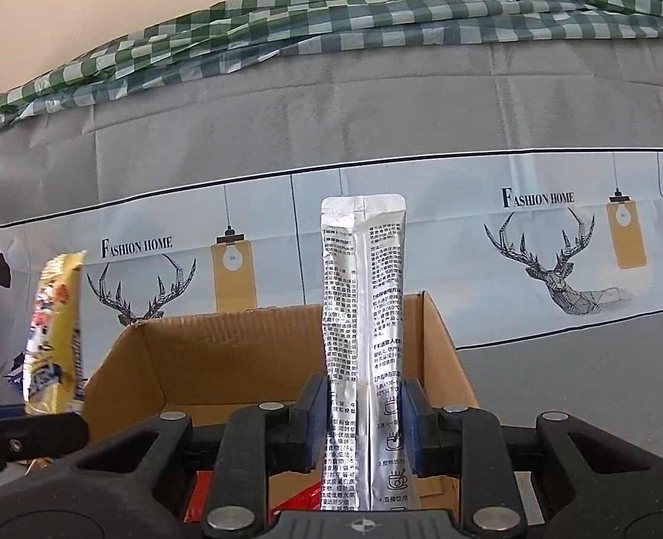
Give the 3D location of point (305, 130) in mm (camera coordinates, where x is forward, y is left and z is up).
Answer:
(624, 38, 198)

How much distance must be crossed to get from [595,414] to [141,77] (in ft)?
2.42

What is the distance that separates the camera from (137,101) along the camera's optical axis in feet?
2.04

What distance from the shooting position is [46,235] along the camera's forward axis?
65.0 centimetres

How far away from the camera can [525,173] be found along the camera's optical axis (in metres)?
0.62

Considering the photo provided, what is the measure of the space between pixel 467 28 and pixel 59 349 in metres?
0.66

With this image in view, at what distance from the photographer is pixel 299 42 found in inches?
23.63

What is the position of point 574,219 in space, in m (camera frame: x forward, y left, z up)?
(0.621, -0.373, 0.080)

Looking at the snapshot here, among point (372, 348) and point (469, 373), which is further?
point (469, 373)

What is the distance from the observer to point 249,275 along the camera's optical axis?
640mm

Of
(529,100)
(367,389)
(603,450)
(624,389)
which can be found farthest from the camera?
(529,100)

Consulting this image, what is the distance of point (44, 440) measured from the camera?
14.8 cm

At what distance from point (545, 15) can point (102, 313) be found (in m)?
0.86

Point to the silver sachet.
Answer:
[363, 299]

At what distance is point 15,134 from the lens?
0.61m

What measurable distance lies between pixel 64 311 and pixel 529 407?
1.298 ft

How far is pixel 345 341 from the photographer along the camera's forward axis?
0.12 metres

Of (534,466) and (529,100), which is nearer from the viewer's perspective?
(534,466)
